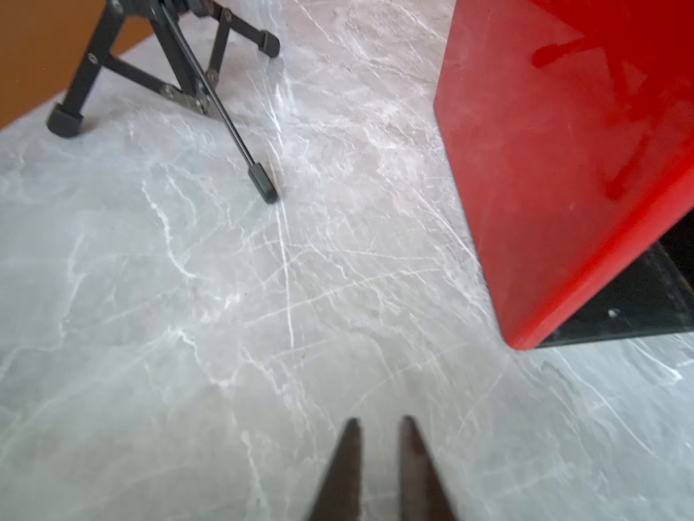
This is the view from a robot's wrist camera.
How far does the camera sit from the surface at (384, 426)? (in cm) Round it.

14

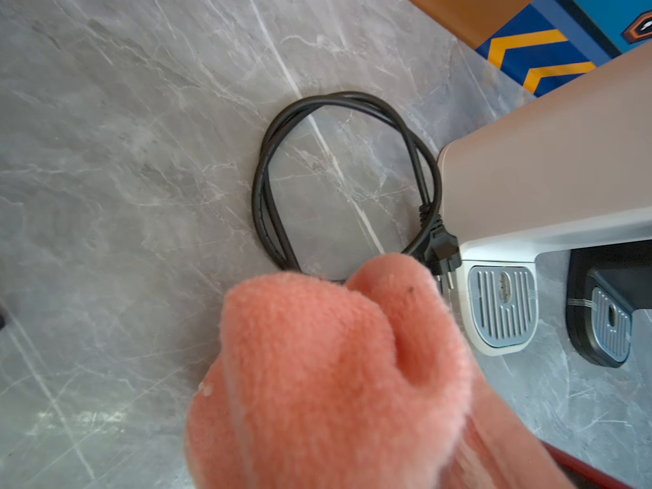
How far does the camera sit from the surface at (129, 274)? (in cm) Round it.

16

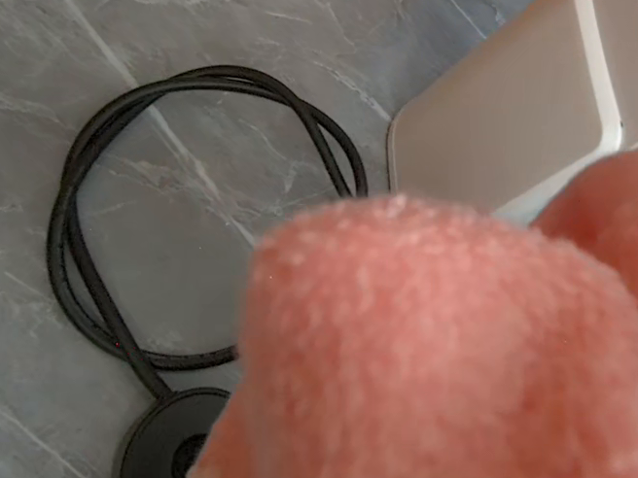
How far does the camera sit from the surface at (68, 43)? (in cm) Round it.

38

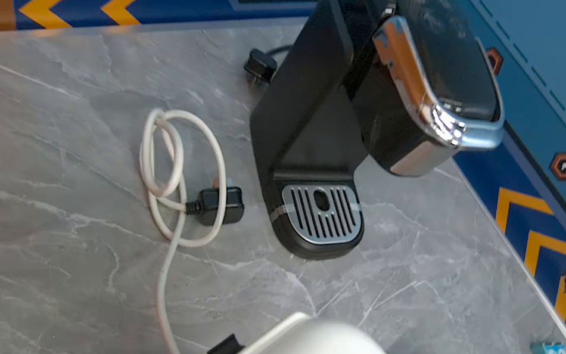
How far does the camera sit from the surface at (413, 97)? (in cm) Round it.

29

